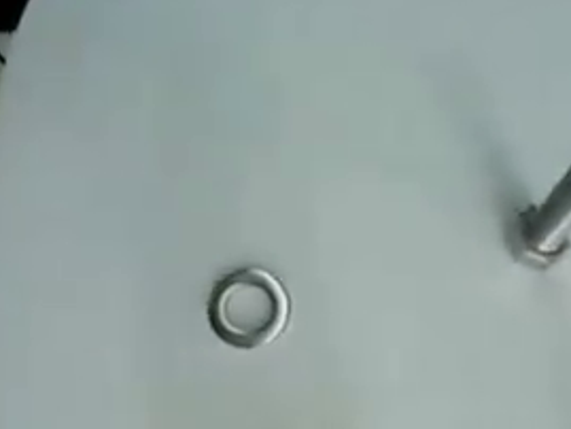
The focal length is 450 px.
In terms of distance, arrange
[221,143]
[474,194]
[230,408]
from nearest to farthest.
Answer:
[230,408]
[474,194]
[221,143]

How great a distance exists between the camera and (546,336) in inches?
6.98

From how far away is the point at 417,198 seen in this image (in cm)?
21.5

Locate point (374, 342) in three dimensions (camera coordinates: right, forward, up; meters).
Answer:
(0.038, 0.180, -0.053)

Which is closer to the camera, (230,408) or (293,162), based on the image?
(230,408)

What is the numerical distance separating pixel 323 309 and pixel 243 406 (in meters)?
0.05

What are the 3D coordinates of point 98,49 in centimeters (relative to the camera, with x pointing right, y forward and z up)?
(-13.2, 29.4, 12.6)

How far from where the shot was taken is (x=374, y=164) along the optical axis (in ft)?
0.74

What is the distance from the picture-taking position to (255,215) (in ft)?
0.70

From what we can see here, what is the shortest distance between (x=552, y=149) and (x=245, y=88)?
0.18 meters

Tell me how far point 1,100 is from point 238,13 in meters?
0.18

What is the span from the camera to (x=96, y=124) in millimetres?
254

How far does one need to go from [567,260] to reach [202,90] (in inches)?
8.69

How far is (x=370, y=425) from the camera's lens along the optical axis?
0.16 meters

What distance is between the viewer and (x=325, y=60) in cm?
26.8

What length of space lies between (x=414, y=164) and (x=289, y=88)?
0.278ft

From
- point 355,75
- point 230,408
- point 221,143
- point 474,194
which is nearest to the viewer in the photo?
point 230,408

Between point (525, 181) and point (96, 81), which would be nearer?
point (525, 181)

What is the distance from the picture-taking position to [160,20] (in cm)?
30.4

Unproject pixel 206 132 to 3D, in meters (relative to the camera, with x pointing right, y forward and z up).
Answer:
(-0.042, 0.242, 0.046)

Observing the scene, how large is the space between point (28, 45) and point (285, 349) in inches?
12.71

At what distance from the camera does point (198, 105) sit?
9.99 inches

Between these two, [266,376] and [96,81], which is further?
[96,81]
